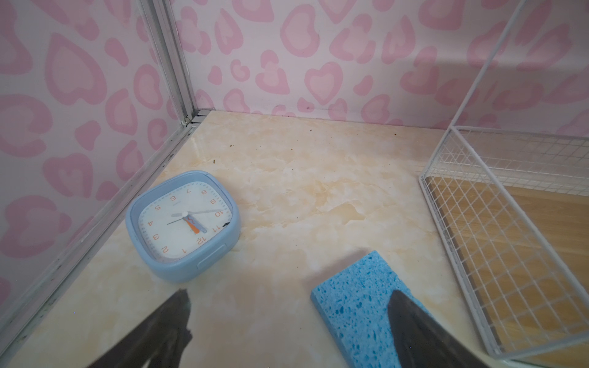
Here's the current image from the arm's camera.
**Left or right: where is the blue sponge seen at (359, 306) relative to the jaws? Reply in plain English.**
The blue sponge seen at (359, 306) is positioned to the gripper's right.

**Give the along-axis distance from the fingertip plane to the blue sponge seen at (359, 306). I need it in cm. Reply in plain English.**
Projected onto the approach axis, the distance from the fingertips to the blue sponge seen at (359, 306) comes to 4.6 centimetres.

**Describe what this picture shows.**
A clock, a speckled sponge-like block and a white wire basket sit on a pale surface enclosed by heart-patterned walls, with dark gripper tips at the bottom edge.

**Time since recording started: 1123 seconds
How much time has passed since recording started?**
1123 seconds

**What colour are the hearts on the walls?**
Pink

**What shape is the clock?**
Square with rounded corners

